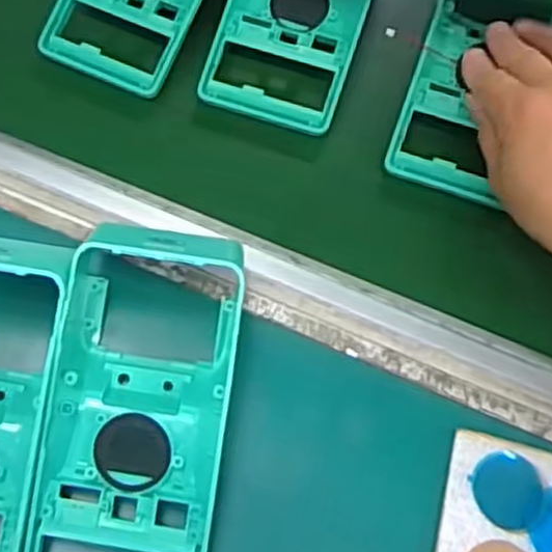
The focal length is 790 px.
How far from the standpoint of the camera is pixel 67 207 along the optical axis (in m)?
0.431

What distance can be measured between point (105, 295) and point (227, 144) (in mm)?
127

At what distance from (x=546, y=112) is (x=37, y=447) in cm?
28.9

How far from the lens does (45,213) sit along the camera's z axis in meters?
0.429

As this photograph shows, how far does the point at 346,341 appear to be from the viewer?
42.1cm

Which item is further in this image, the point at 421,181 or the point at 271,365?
the point at 421,181

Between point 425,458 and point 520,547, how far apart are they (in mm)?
55

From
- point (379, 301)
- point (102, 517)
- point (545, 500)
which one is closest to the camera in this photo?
point (102, 517)

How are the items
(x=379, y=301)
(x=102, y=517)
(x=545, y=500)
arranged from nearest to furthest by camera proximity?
(x=102, y=517)
(x=545, y=500)
(x=379, y=301)

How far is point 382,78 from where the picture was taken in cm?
50.0

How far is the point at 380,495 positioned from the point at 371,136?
0.202 m

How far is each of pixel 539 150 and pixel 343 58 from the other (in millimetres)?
128

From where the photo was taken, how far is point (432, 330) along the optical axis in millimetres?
431

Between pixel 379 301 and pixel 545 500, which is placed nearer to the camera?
pixel 545 500

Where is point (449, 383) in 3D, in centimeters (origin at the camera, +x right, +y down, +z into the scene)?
(8.6, 5.4, 42.0)

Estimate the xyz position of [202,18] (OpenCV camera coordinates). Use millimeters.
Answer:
(-44, -154, 468)

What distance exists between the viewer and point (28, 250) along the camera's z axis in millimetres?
370

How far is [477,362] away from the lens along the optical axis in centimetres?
42.6

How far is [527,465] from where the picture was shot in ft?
1.297

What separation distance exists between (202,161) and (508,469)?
0.771 feet

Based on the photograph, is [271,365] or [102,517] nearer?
[102,517]

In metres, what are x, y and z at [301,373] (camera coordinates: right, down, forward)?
(0.012, 0.048, 0.403)

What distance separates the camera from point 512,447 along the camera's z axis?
0.399 m
